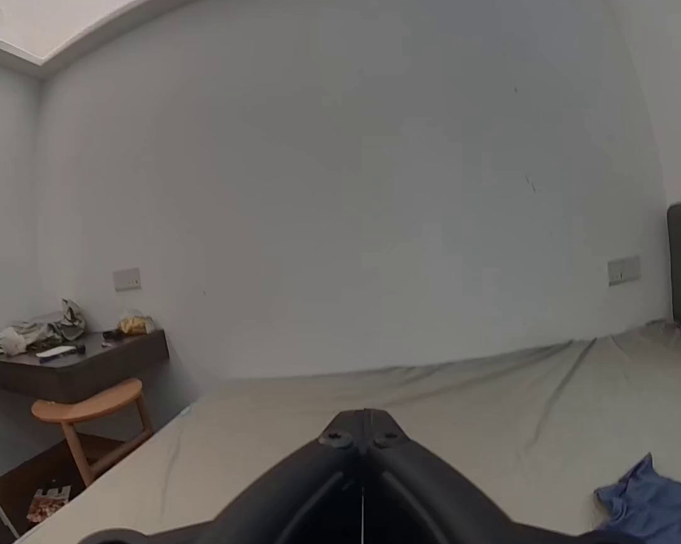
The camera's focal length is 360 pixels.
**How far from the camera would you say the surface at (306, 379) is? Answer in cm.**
136.7

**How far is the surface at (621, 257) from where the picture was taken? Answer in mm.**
1149

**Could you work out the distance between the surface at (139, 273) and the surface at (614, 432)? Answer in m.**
1.842

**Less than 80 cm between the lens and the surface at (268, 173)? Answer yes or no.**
No.

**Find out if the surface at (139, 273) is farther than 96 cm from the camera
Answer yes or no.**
Yes.

